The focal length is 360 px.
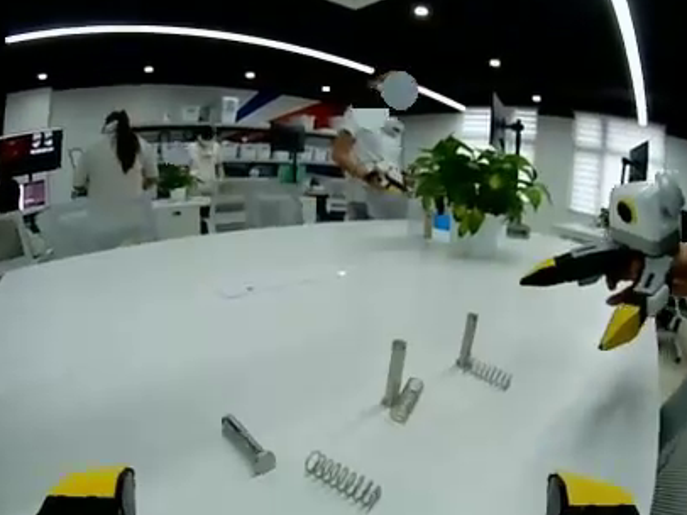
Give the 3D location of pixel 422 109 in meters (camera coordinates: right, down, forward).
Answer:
(1.328, -2.602, 5.755)

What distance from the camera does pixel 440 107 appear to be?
554.6cm

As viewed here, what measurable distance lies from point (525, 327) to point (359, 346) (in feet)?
0.836

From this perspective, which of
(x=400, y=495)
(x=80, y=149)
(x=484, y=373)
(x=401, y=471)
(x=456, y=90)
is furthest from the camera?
(x=456, y=90)

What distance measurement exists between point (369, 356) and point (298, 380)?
3.43 inches

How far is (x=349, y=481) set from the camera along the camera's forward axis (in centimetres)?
19.5

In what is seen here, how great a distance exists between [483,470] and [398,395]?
0.099m

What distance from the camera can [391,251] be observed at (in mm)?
942

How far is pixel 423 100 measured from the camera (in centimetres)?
567.5

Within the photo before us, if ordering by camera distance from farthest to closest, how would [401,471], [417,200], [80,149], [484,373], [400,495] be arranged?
[80,149]
[417,200]
[484,373]
[401,471]
[400,495]

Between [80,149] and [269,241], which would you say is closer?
[269,241]

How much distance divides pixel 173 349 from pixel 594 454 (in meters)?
0.426

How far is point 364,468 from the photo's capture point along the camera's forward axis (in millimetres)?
208

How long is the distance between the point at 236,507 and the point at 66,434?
162 mm

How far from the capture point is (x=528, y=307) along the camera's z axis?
1.819 ft

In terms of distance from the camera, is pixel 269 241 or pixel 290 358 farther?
pixel 269 241

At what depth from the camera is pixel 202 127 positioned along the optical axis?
5002 mm

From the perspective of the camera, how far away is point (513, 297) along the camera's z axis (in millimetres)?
605

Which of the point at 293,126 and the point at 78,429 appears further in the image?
the point at 293,126

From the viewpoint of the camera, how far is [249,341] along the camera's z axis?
38.9 cm

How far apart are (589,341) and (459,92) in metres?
5.663

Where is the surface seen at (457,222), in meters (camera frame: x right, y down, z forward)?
(0.302, -0.098, 0.923)

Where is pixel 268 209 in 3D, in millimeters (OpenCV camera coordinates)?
(-582, -383, 2738)
